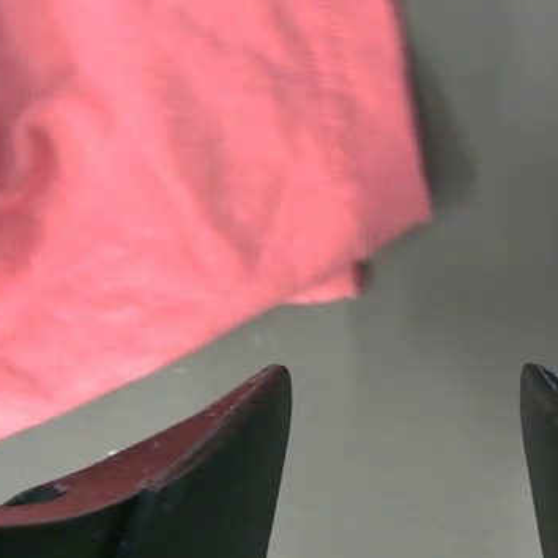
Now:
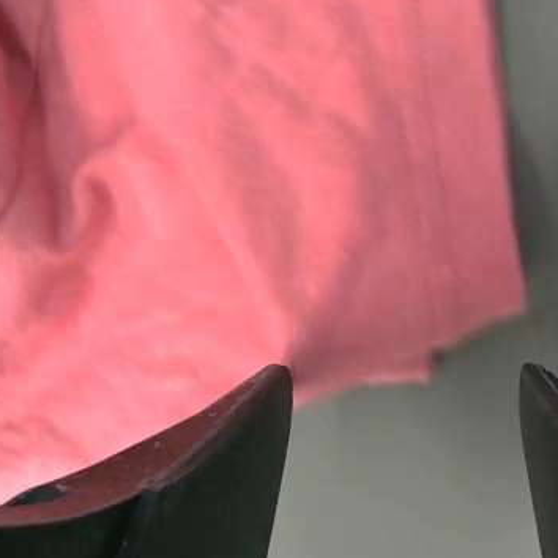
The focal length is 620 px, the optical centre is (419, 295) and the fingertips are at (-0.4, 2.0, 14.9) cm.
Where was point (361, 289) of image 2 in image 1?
[282, 206]
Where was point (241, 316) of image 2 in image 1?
[178, 242]
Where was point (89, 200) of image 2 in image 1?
[30, 147]
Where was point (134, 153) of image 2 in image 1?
[72, 101]
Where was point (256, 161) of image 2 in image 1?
[181, 95]
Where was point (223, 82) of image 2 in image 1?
[145, 25]
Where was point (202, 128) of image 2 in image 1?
[130, 69]
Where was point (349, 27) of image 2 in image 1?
out of view
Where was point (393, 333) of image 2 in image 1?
[314, 246]
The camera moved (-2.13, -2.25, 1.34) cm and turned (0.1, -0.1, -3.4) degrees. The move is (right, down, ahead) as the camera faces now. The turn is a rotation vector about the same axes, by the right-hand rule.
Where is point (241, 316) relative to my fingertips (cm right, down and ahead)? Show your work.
Same point in image 1: (178, 242)
Lens distortion: small
Without the rotation = (178, 242) rotated by (-0.1, 0.1, 3.4) degrees = (183, 229)
Parallax in y = 229 − 316 = -87 px
Pixels from centre = 229 − 295 = -66 px
Depth = (focal length × move down − pixels from centre × move ahead) / parallax = (620 × (-2.25) − (-66) × 1.34) / (-87) = (-1395 − (-88.44)) / (-87) = -1306.56 / (-87) = 15.0 cm
Right of the camera = (x − centre x) × depth / focal length = (241 − 419) × 15.0 / 620 = -4.3 cm
Down from the camera = (y − centre y) × depth / focal length = (316 − 295) × 15.0 / 620 = 0.5 cm
Offset = (right, down, depth) − fingertips = (-4.3, 0.5, 15.0) − (-0.4, 2.0, 14.9) = (-3.9, -1.5, 0.1) cm
Would the fingertips close on that exact spot? maybe
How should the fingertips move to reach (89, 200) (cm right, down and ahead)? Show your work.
Same point in image 1: (30, 147)
Lens distortion: small
Without the rotation = (30, 147) rotated by (-0.1, 0.1, 3.4) degrees = (41, 126)
Parallax in y = 126 − 200 = -74 px
Pixels from centre = 126 − 295 = -169 px
Depth = (focal length × move down − pixels from centre × move ahead) / parallax = (620 × (-2.25) − (-169) × 1.34) / (-74) = (-1395 − (-226.46)) / (-74) = -1168.54 / (-74) = 15.8 cm
Right of the camera = (x − centre x) × depth / focal length = (89 − 419) × 15.8 / 620 = -8.4 cm
Down from the camera = (y − centre y) × depth / focal length = (200 − 295) × 15.8 / 620 = -2.4 cm
Offset = (right, down, depth) − fingertips = (-8.4, -2.4, 15.8) − (-0.4, 2.0, 14.9) = (-8.0, -4.4, 0.9) cm
Would the fingertips close on that exact spot? no
